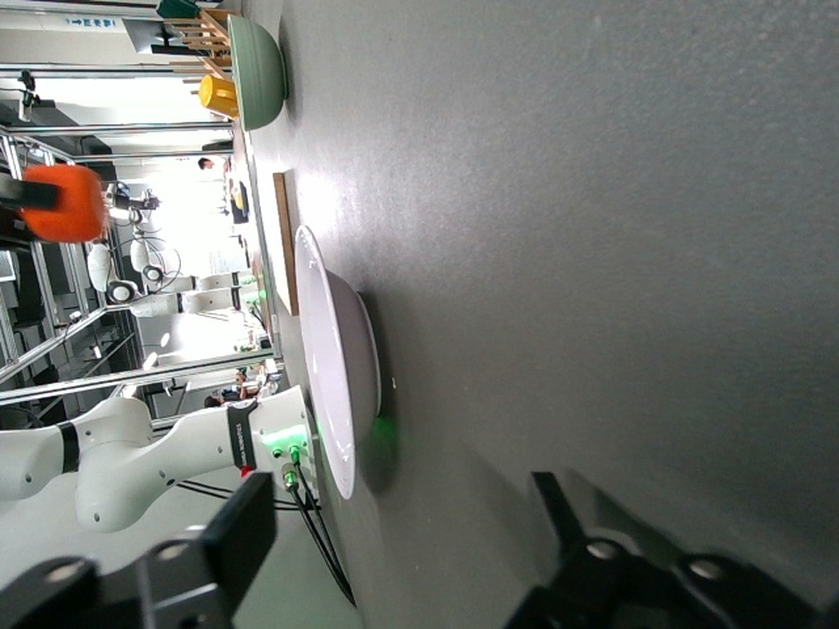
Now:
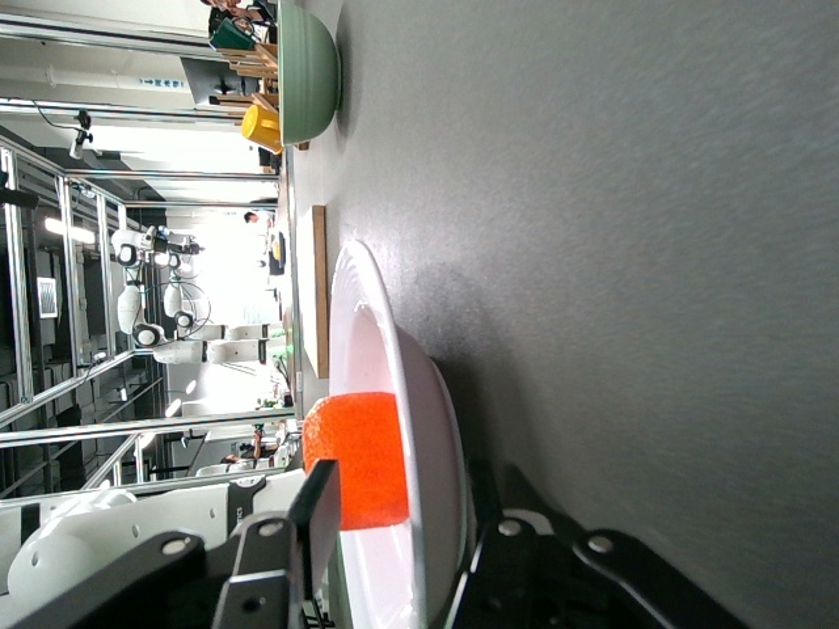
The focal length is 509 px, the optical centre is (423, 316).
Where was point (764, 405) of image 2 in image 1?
[434, 295]
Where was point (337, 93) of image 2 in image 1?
[284, 87]
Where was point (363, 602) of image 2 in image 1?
[332, 441]
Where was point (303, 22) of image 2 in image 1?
[251, 36]
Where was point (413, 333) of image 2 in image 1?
[347, 276]
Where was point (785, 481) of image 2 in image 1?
[438, 318]
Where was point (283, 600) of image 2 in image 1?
on the gripper
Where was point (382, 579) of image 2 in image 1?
[341, 425]
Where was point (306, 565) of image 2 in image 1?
on the gripper
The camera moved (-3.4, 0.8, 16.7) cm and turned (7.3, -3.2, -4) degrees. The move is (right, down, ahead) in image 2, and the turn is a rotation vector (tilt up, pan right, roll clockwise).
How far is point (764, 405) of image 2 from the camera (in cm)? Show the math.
In image 1: (434, 295)
Lens distortion: small
Corrected for the turn = (434, 295) rotated by (-7.3, 3.2, 4) degrees = (462, 362)
Parallax in x = 462 - 764 = -302 px
Pixels from centre = 462 - 423 = 39 px
Depth = (focal length · move right - pixels from centre · move ahead) / parallax = (509 · (-3.4) - 39 · 16.7) / (-302) = (-1730.6 - 651.3) / (-302) = -2381.9 / (-302) = 7.9 cm
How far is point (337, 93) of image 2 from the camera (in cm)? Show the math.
In image 1: (284, 87)
Lens distortion: small
Corrected for the turn = (284, 87) rotated by (-7.3, 3.2, 4) degrees = (333, 156)
Parallax in y = 156 - 93 = 63 px
Pixels from centre = 156 - 316 = -160 px
Depth = (focal length · move down - pixels from centre · move ahead) / parallax = (509 · 0.8 - (-160) · 16.7) / 63 = (407.2 - (-2672)) / 63 = 3079.2 / 63 = 48.9 cm
